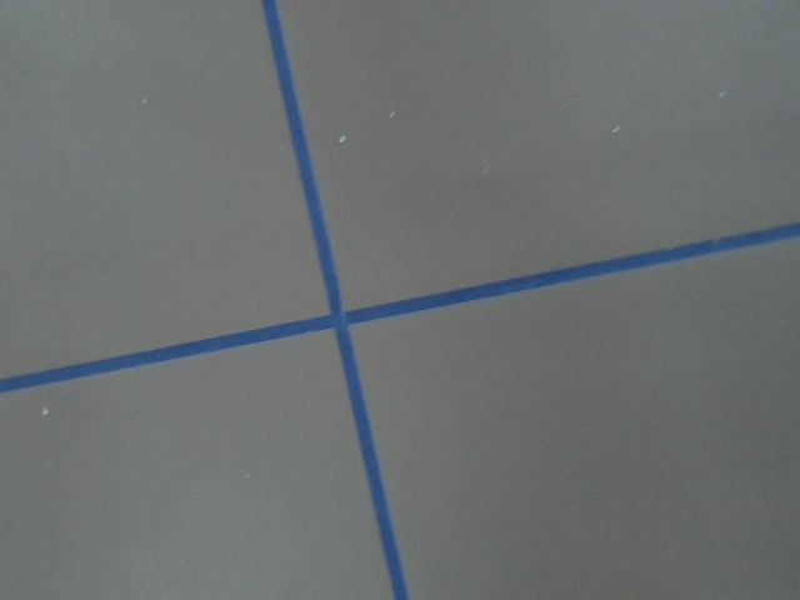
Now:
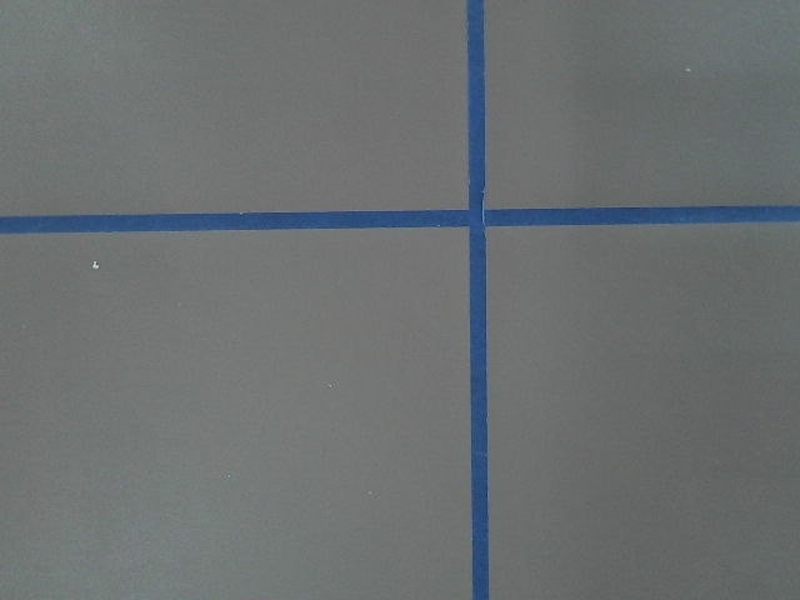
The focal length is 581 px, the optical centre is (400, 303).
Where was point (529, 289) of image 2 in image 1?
[391, 369]
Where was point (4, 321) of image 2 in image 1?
out of view
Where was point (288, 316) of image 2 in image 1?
[201, 426]
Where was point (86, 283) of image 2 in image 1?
[40, 427]
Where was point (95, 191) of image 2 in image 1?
[36, 353]
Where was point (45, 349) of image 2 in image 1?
[16, 485]
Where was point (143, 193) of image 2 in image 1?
[72, 348]
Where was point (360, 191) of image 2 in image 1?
[242, 315]
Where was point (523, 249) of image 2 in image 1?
[380, 338]
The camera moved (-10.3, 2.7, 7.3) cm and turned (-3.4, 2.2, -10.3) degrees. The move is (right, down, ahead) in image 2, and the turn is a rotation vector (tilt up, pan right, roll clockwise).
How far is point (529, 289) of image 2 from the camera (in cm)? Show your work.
Same point in image 1: (391, 369)
Lens distortion: small
With the camera's turn undone = (391, 369) rotated by (3.4, -2.2, 10.3) degrees = (360, 330)
Parallax in x = 360 - 529 = -169 px
Pixels from centre = 360 - 400 = -40 px
Depth = (focal length * move right - pixels from centre * move ahead) / parallax = (581 * (-10.3) - (-40) * 7.3) / (-169) = (-5984.3 - (-292)) / (-169) = -5692.3 / (-169) = 33.7 cm
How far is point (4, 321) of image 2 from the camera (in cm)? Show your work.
Same point in image 1: out of view, so can't triangulate
Estimated depth: about 34.0 cm
